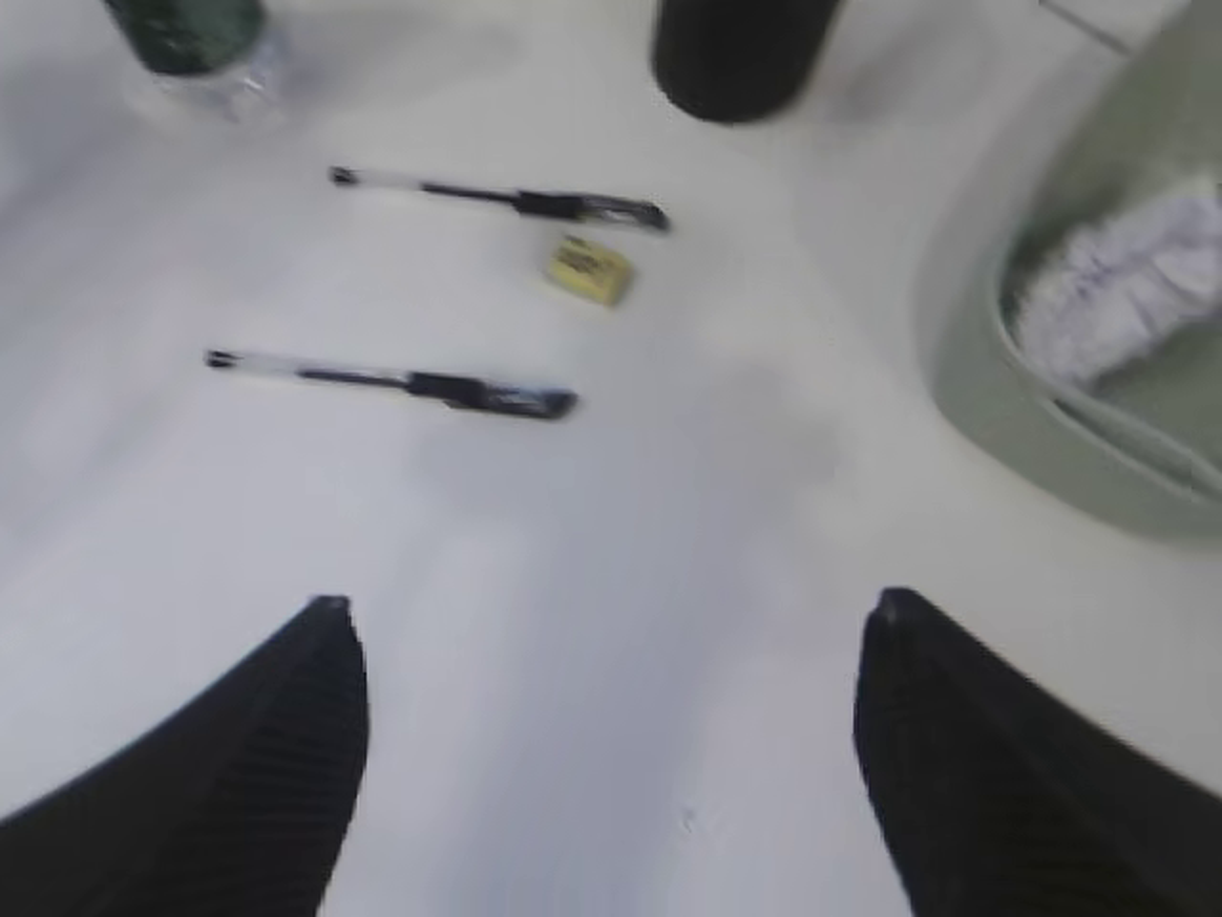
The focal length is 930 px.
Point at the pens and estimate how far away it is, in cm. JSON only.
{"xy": [390, 379], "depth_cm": 39.4}
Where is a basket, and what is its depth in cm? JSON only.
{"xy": [1070, 411], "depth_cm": 30.8}
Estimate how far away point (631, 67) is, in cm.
45.3
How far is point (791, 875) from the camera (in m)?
0.34
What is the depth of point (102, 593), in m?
0.36
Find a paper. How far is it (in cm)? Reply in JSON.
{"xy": [1129, 289], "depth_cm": 36.4}
